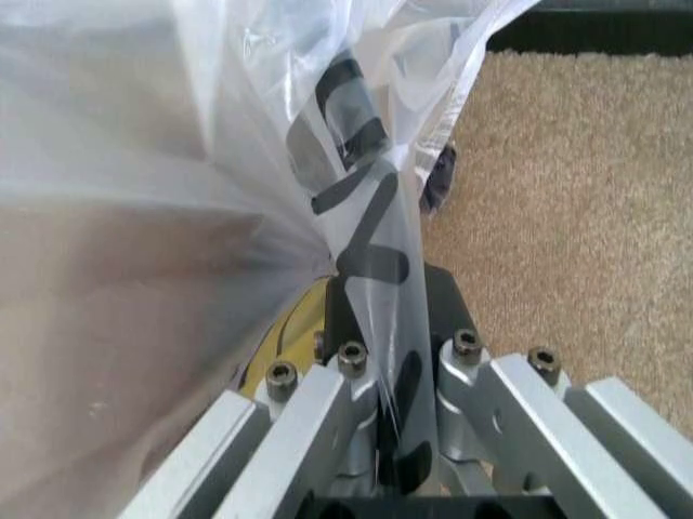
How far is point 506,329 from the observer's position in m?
0.315

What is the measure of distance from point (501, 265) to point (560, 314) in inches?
2.29

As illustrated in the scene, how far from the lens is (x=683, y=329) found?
0.291 m

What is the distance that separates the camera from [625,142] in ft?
1.086

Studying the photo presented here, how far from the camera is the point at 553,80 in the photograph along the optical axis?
35.3 cm

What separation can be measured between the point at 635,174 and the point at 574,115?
6.8cm

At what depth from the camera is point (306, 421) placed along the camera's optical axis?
0.228 feet

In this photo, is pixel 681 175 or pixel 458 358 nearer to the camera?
pixel 458 358

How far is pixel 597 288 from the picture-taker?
0.310 meters

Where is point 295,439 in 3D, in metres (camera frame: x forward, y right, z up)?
(0.066, -0.009, -0.025)

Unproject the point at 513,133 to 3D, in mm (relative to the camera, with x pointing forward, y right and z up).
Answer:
(352, 173, 98)

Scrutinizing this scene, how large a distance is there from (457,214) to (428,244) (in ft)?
0.121

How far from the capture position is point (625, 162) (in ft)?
1.074

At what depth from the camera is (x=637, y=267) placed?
307 mm

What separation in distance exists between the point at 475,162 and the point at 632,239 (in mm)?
147

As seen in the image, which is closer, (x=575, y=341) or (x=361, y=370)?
(x=361, y=370)

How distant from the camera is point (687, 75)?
13.02 inches

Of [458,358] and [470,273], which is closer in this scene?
[458,358]

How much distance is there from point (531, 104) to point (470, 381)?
0.342 metres

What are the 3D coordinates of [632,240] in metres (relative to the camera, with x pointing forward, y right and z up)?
(0.313, 0.263, 0.015)

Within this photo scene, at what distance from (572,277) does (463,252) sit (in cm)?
9.6
